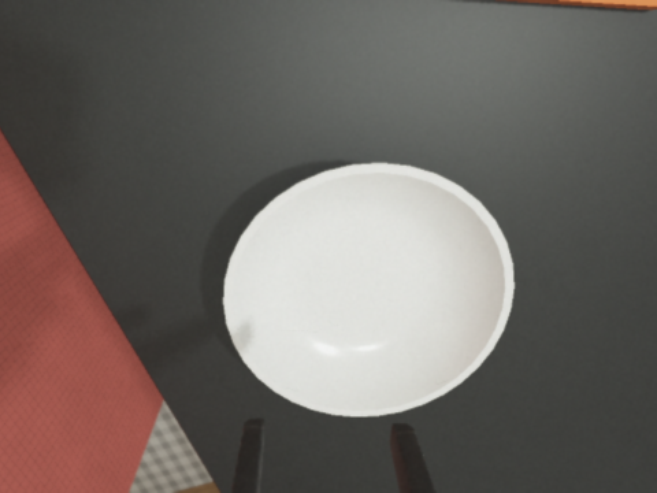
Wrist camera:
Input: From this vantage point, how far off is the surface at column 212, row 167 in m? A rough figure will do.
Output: 0.17 meters
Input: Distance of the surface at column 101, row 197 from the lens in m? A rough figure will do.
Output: 0.17 meters
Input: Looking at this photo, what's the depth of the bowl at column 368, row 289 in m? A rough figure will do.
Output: 0.19 meters
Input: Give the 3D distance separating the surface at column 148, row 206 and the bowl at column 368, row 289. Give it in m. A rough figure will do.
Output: 0.10 meters
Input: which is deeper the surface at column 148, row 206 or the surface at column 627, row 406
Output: The surface at column 627, row 406
